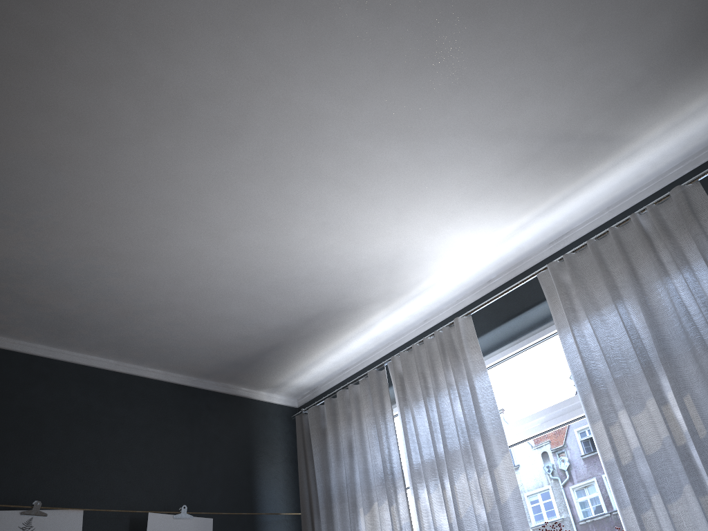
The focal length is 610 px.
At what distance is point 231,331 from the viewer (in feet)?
12.0

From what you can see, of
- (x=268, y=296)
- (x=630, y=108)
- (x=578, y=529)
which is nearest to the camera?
(x=630, y=108)

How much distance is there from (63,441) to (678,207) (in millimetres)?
3306

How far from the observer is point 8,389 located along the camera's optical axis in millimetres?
3319

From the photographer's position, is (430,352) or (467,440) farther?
(430,352)

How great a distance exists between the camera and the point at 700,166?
2.82m

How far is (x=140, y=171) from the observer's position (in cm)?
250

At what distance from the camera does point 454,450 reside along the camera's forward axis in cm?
318

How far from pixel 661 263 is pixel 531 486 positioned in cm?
137

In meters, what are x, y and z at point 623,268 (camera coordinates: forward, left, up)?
(2.77, -1.22, 0.03)

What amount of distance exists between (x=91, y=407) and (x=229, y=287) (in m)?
1.15

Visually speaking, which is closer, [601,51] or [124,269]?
[601,51]

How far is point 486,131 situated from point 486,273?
1113 millimetres

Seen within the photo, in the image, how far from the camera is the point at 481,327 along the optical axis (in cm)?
352

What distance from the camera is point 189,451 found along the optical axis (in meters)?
3.85

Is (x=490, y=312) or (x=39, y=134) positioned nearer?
(x=39, y=134)

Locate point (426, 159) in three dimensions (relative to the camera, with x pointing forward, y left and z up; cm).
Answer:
(265, -31, 50)

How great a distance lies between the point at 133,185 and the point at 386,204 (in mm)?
1117

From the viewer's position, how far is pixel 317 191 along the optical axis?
2.73 meters

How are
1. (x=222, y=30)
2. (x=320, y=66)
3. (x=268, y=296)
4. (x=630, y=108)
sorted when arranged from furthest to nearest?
(x=268, y=296)
(x=630, y=108)
(x=320, y=66)
(x=222, y=30)

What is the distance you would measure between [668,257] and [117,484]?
3073 millimetres

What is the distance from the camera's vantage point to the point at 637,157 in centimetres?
281

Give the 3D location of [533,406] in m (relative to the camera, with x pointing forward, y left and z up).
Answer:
(3.36, -0.98, -0.72)
